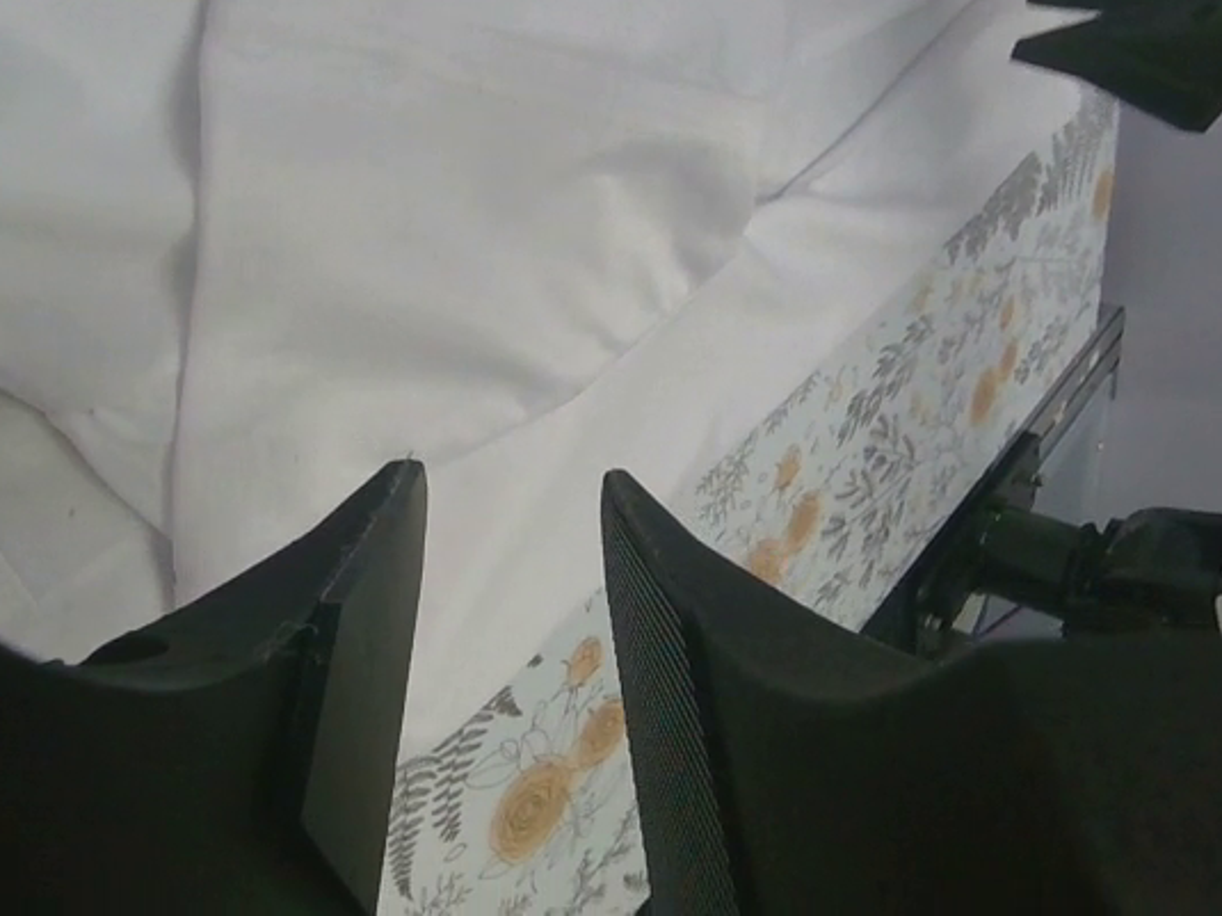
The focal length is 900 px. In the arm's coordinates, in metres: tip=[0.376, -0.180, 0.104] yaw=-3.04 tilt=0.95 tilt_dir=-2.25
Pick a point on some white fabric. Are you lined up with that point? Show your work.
White fabric: pixel (26, 551)
Going straight down, the gripper lands at: (247, 383)
Offset right in the image ≈ -0.052 m
Offset up in the image ≈ -0.027 m
Image right, in the arm's axes = (cos(yaw), sin(yaw)) = (cos(-3.04), sin(-3.04)) = (-0.995, -0.101)
Image up, in the arm's axes = (-sin(yaw), cos(yaw)) = (0.101, -0.995)
Move = offset right · image right + offset up · image up = -0.052 · (-0.995, -0.101) + (-0.027) · (0.101, -0.995) = (0.049, 0.032) m
Target = tip + move = (0.376, -0.180) + (0.049, 0.032) = (0.425, -0.148) m
Distance to move = √(0.049² + 0.032²) = 0.059 m
Lined up (within 0.02 m)? 0.059 ≥ 0.02, so no
